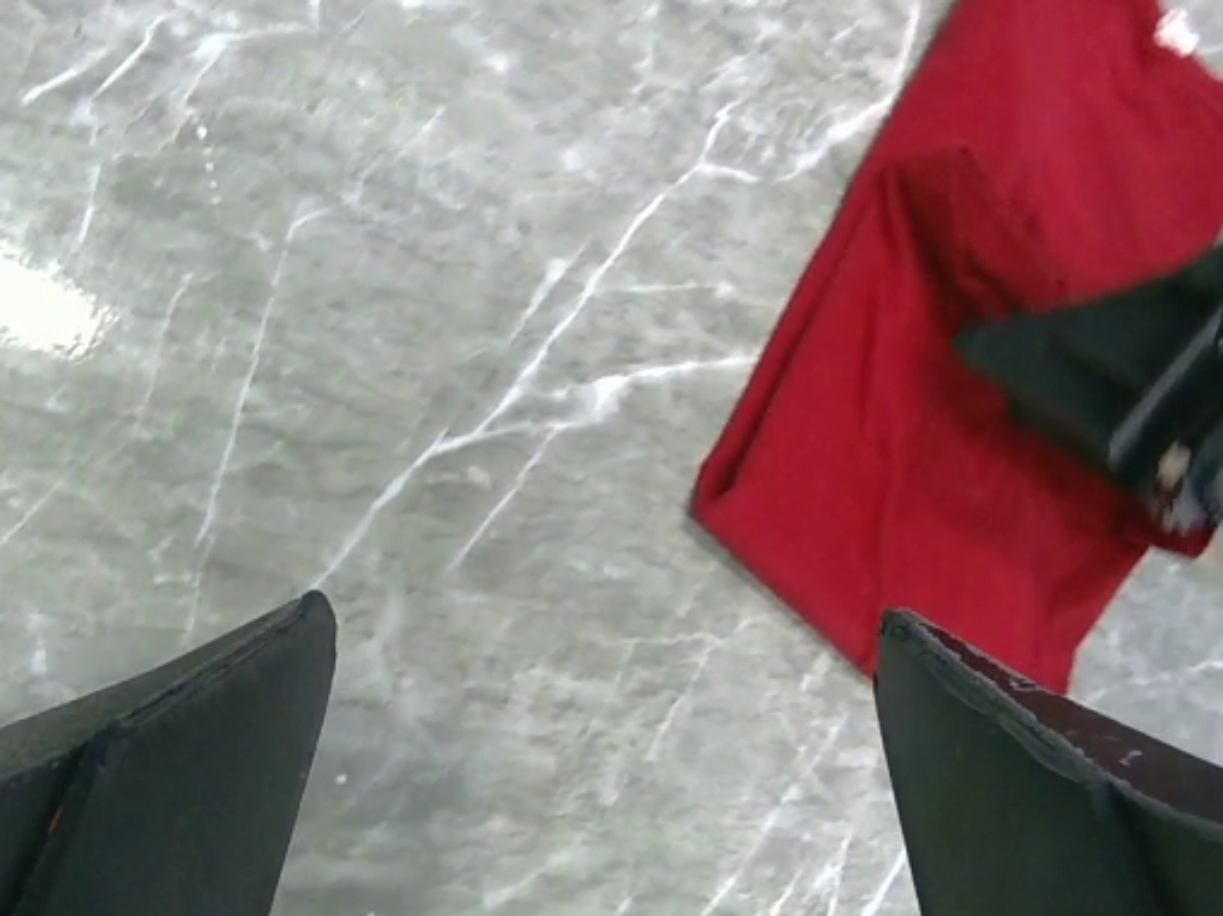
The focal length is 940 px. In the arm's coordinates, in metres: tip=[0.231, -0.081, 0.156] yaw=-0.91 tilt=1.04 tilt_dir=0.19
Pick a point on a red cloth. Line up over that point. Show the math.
Red cloth: pixel (1056, 159)
Spot straight below the gripper: (304, 571)
Gap right in the picture ≈ 0.353 m
Gap up in the picture ≈ 0.194 m
Picture right, in the arm's axes = (cos(yaw), sin(yaw)) = (cos(-0.91), sin(-0.91)) = (0.614, -0.790)
Picture up, in the arm's axes = (-sin(yaw), cos(yaw)) = (0.790, 0.614)
Move = gap right * picture right + gap up * picture up = 0.353 * (0.614, -0.790) + 0.194 * (0.790, 0.614) = (0.370, -0.160) m
Target = tip + move = (0.231, -0.081) + (0.370, -0.160) = (0.601, -0.241) m
Distance to move = sqrt(0.370^2 + (-0.160)^2) = 0.403 m
Already lined up (within 0.02 m)? 0.403 >= 0.02, so no
